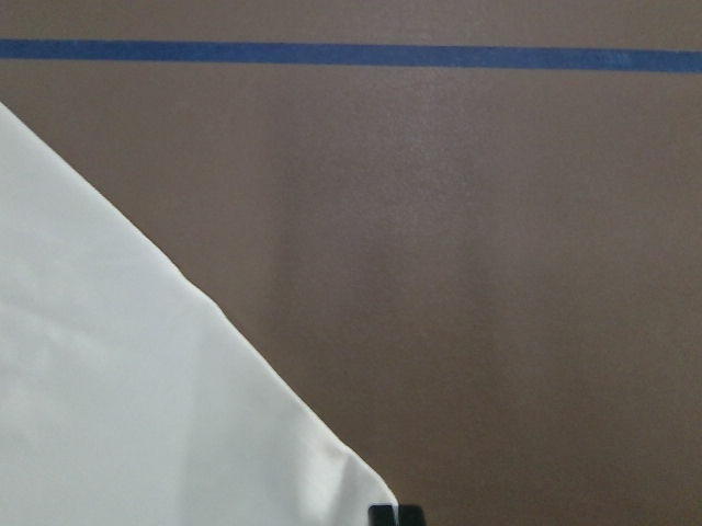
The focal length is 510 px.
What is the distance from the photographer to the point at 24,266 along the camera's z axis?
19.3 cm

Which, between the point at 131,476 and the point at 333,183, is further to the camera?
the point at 333,183

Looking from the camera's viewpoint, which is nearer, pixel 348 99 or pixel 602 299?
pixel 602 299

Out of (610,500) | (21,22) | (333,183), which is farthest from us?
(21,22)

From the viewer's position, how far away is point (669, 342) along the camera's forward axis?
171 millimetres

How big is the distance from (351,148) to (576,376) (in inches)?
4.57

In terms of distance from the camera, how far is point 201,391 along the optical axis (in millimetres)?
175

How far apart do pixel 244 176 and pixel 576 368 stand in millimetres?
140

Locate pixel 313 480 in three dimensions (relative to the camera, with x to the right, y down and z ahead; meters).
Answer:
(-0.013, 0.071, 0.163)

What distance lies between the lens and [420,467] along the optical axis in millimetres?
165

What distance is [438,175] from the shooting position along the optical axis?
0.194 m

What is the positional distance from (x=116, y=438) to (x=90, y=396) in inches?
0.72

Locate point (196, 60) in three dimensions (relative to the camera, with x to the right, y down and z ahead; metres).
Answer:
(-0.066, -0.086, 0.216)

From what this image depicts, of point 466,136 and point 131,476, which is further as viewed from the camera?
point 466,136

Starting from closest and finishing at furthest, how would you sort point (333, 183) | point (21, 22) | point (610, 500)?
point (610, 500) < point (333, 183) < point (21, 22)

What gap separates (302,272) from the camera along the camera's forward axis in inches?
7.34

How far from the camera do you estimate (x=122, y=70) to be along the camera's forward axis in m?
0.217

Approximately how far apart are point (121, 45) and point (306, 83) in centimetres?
8.5

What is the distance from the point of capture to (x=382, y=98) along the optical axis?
0.205 metres

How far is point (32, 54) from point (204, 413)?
177 millimetres

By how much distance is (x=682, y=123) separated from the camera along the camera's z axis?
0.635 feet

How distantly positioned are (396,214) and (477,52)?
79mm

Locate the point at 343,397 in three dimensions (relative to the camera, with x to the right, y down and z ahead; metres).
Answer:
(-0.003, 0.046, 0.173)
